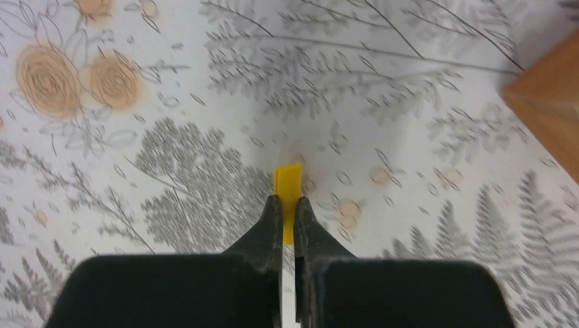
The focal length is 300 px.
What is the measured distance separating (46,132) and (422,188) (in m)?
0.22

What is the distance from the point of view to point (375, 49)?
0.13 metres

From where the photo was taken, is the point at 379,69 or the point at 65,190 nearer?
the point at 379,69

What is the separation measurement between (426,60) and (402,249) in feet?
0.32

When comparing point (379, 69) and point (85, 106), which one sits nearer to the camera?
point (379, 69)

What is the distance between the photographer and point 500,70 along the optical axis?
124mm

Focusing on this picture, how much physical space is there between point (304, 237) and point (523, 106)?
3.91 inches

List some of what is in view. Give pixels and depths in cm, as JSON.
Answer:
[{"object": "yellow pen cap", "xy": [287, 181], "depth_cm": 14.0}]

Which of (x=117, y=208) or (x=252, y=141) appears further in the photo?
(x=117, y=208)

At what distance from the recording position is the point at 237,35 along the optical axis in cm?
13.8

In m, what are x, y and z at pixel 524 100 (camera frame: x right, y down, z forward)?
(0.087, -0.025, 0.110)

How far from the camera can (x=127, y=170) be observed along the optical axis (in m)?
0.17

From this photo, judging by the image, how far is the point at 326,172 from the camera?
0.15 m

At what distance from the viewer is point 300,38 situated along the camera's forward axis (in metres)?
0.13

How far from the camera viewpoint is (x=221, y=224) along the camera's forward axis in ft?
0.57

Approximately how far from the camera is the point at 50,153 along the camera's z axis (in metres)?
0.18

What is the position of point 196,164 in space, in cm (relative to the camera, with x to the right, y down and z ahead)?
(-5.3, -0.2, 16.4)

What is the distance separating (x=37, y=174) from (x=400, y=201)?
221mm
